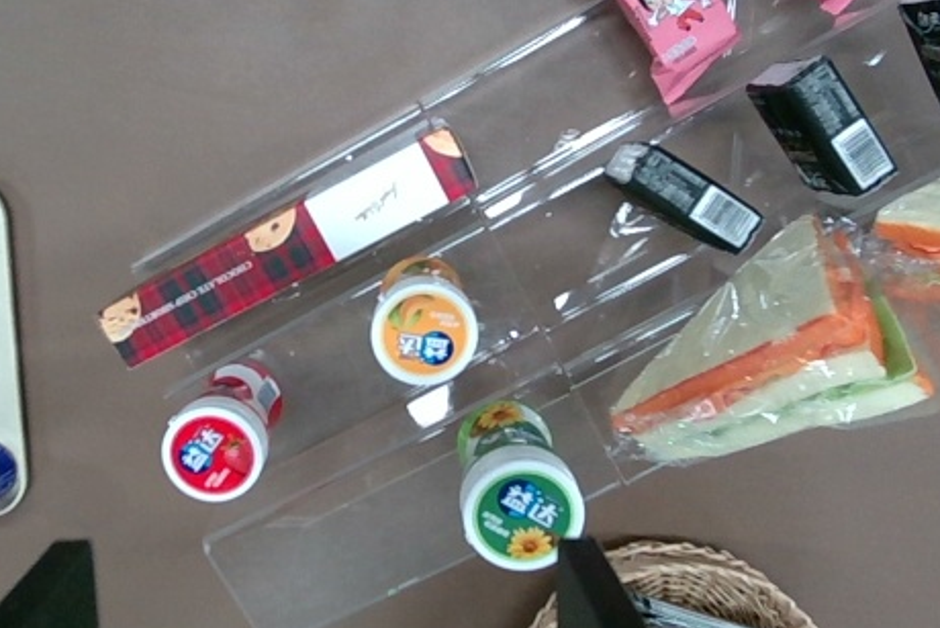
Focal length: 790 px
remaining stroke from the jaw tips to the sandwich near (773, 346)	186mm
